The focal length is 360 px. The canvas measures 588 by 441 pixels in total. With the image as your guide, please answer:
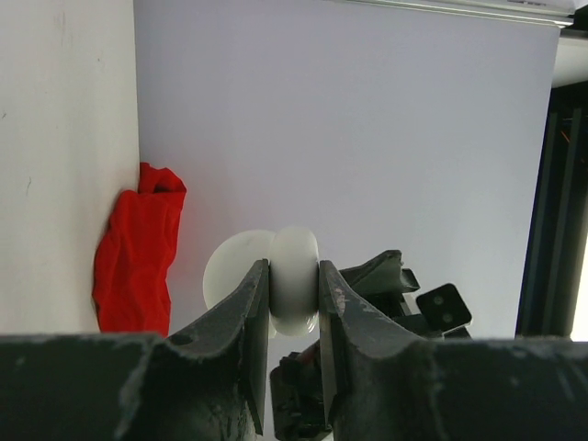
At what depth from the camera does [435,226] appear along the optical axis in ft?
2.735

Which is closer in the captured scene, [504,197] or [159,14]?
[159,14]

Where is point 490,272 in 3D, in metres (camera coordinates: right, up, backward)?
(0.470, -0.130, -0.878)

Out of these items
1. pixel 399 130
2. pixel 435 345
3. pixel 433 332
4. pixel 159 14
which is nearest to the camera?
pixel 435 345

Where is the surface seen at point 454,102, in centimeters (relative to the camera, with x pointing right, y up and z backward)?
(34.6, 26.3, -79.6)

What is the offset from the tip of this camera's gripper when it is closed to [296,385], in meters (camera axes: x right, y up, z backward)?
(-0.001, -0.148, -0.211)

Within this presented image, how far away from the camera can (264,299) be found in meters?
0.117

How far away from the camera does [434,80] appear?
78.1cm

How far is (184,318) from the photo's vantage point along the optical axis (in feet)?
2.522

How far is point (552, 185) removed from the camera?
196.5 cm

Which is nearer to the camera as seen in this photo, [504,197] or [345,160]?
[345,160]

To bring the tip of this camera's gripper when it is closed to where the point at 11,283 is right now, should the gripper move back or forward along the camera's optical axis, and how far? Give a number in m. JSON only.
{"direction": "forward", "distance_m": 0.120}

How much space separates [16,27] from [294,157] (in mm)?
521

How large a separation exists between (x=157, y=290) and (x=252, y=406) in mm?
482

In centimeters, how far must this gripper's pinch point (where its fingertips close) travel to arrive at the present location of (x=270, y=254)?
1.1

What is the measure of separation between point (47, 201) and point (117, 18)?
1.132 ft

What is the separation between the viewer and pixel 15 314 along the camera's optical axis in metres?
0.273

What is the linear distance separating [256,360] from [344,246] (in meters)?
0.714

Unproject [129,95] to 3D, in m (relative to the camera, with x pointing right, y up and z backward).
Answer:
(-0.277, 0.202, -0.576)

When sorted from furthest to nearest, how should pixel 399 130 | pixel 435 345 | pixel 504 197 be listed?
pixel 504 197 > pixel 399 130 > pixel 435 345

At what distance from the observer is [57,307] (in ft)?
1.116

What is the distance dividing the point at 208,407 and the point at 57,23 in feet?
1.383

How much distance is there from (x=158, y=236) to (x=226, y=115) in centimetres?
31.4

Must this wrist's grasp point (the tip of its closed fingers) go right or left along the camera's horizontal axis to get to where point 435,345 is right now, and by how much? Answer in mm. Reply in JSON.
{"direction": "right", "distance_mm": 16}

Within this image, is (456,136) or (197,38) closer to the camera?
(197,38)

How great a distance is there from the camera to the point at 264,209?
0.760m

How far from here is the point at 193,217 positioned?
0.737 meters
